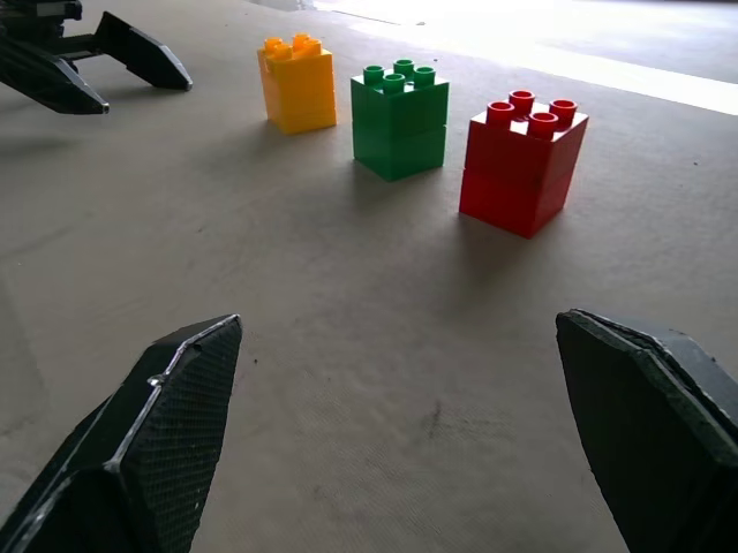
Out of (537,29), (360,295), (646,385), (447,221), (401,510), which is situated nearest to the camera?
(646,385)

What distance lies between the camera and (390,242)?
0.577 feet

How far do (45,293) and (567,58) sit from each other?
364 millimetres

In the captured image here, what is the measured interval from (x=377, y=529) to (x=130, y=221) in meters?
0.158

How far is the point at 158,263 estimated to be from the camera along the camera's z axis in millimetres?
169

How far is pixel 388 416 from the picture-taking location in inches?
4.62

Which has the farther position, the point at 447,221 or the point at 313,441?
the point at 447,221

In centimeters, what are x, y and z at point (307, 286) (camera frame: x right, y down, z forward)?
(-1.9, 0.3, 15.7)

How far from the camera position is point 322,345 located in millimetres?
136

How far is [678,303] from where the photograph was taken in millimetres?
143

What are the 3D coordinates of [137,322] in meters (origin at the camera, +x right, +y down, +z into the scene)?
(-0.072, 0.015, 0.146)

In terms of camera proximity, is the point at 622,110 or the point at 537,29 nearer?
the point at 622,110

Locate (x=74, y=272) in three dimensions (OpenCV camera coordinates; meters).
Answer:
(-0.106, -0.001, 0.166)

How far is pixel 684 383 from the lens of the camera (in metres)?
0.064

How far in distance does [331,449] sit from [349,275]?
0.066 m

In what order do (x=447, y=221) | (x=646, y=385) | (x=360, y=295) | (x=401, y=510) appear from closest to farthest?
1. (x=646, y=385)
2. (x=401, y=510)
3. (x=360, y=295)
4. (x=447, y=221)

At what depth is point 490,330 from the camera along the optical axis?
0.454ft

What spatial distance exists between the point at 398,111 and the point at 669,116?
0.174m

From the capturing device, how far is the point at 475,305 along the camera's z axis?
147 millimetres

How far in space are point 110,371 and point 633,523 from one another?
13.1cm

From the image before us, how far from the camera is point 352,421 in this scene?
0.383 feet

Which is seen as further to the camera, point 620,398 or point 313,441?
point 313,441

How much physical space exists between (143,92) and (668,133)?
32.2 centimetres
